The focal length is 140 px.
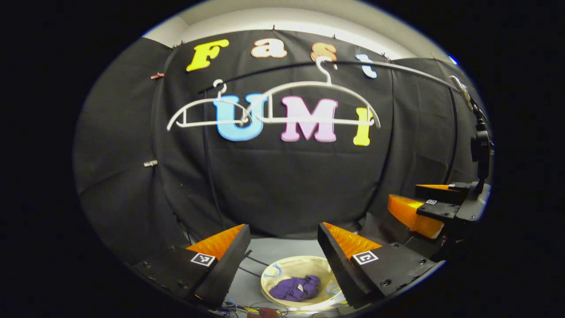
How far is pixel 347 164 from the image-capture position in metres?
0.911

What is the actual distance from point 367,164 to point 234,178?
3.145ft

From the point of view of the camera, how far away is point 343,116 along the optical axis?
2.709ft

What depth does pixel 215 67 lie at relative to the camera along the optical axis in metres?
0.631

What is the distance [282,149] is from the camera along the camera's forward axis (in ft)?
2.723

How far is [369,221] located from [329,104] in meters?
1.077

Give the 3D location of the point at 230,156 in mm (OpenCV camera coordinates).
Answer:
(-318, -37, 812)

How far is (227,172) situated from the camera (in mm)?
836

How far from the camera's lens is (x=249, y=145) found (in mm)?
803

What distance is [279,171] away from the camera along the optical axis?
866 mm

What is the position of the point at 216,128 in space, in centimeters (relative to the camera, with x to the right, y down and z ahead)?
(-39.3, -22.3, 75.1)

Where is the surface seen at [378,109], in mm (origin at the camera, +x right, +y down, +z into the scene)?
(737, -456, 834)

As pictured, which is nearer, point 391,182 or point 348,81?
point 348,81

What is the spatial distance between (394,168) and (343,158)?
51.2 cm

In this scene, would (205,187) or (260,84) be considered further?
(205,187)

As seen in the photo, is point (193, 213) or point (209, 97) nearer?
point (209, 97)

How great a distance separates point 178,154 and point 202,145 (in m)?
0.213

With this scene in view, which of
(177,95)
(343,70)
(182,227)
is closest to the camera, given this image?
(177,95)

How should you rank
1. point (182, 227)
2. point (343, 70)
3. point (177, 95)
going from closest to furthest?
point (177, 95) < point (343, 70) < point (182, 227)

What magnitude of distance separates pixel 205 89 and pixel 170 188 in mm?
845

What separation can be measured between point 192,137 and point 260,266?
45.19 inches

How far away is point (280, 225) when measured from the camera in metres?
0.988

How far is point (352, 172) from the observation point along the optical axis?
0.936 metres
